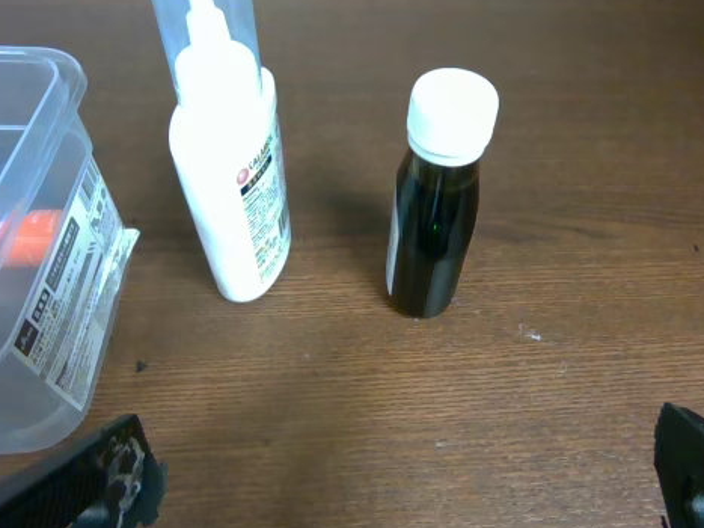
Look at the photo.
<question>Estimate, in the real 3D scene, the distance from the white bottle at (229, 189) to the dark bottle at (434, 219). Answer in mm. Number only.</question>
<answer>77</answer>
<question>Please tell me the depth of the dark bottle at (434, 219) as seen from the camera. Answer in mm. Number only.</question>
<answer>186</answer>
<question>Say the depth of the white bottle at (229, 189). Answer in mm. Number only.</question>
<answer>182</answer>
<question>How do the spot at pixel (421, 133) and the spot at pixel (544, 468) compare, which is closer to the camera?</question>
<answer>spot at pixel (421, 133)</answer>
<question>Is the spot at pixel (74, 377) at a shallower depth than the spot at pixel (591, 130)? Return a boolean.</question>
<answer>true</answer>
